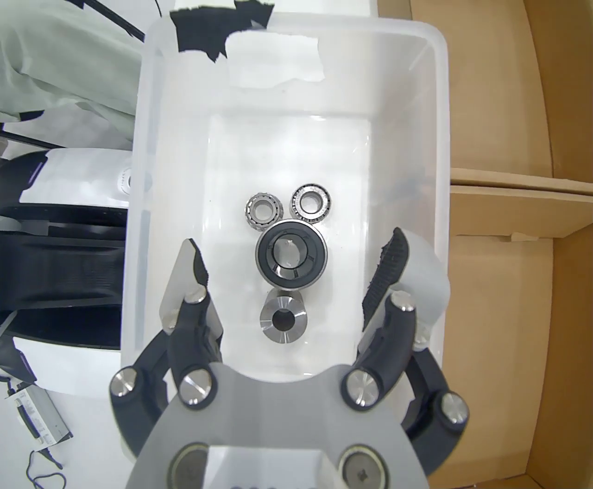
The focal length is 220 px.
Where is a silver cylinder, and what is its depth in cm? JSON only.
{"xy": [283, 318], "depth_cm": 17.4}
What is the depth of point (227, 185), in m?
0.226
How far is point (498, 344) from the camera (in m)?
0.216
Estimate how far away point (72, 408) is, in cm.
72.9
